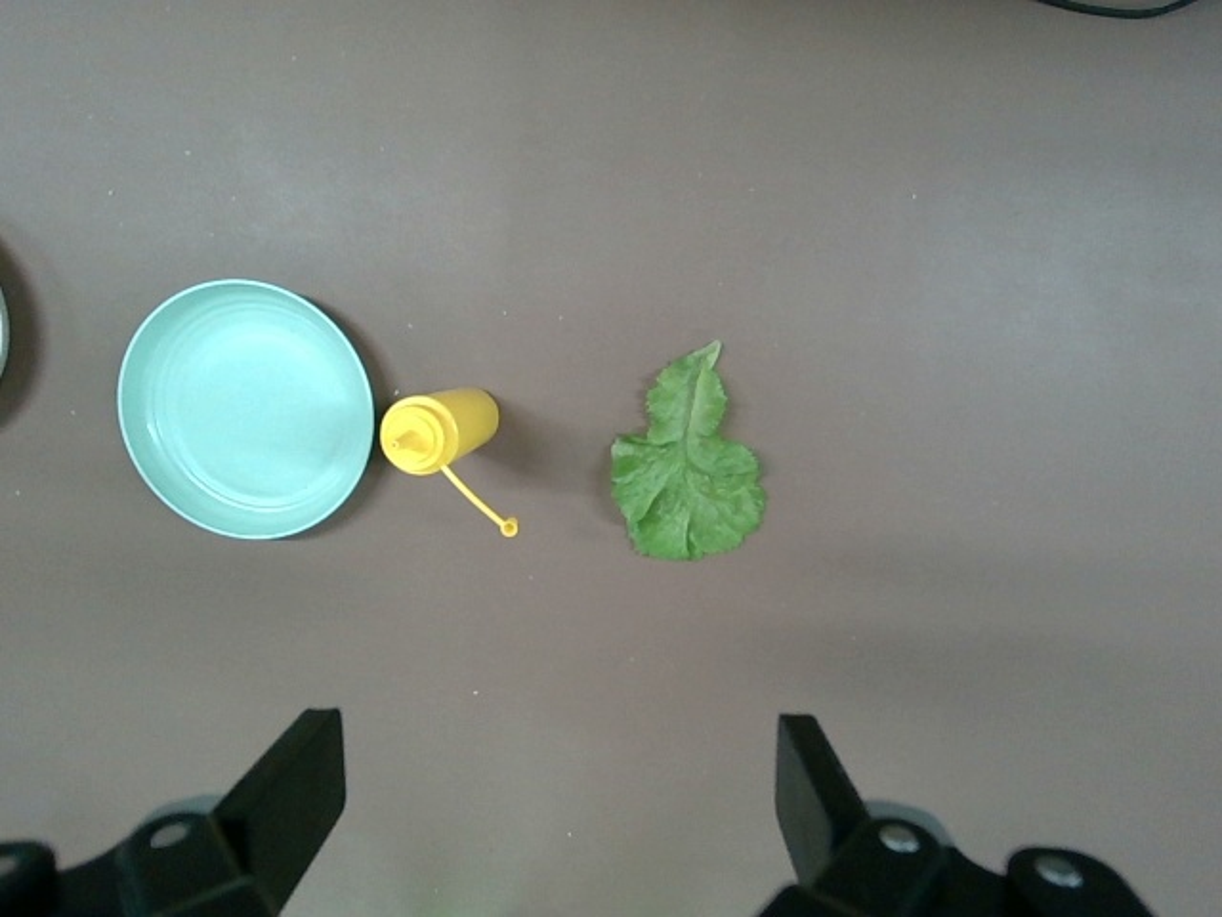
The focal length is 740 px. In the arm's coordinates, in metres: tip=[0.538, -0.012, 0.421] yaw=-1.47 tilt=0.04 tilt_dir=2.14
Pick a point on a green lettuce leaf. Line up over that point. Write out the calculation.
Green lettuce leaf: at (686, 470)
Where the gripper would land: (616, 466)
Offset right in the image ≈ 0.054 m
Offset up in the image ≈ -0.003 m
Image right, in the arm's axes = (cos(yaw), sin(yaw)) = (cos(-1.47), sin(-1.47)) = (0.101, -0.995)
Image up, in the arm's axes = (-sin(yaw), cos(yaw)) = (0.995, 0.101)
Move = offset right × image right + offset up × image up = 0.054 × (0.101, -0.995) + (-0.003) × (0.995, 0.101) = (0.002, -0.054) m
Goal = tip + move = (0.538, -0.012) + (0.002, -0.054) = (0.540, -0.066) m
Distance to move = √(0.002² + (-0.054)²) = 0.054 m
Lined up to begin with (within 0.02 m)? 0.054 ≥ 0.02, so no
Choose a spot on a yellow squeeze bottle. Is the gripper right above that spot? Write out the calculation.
Yellow squeeze bottle: at (442, 425)
Where the gripper would land: (616, 466)
Offset right in the image ≈ -0.098 m
Offset up in the image ≈ 0.045 m
Image right, in the arm's axes = (cos(yaw), sin(yaw)) = (cos(-1.47), sin(-1.47)) = (0.101, -0.995)
Image up, in the arm's axes = (-sin(yaw), cos(yaw)) = (0.995, 0.101)
Move = offset right × image right + offset up × image up = -0.098 × (0.101, -0.995) + 0.045 × (0.995, 0.101) = (0.035, 0.102) m
Goal = tip + move = (0.538, -0.012) + (0.035, 0.102) = (0.573, 0.090) m
Distance to move = √(0.035² + 0.102²) = 0.108 m
Lined up (within 0.02 m)? 0.108 ≥ 0.02, so no
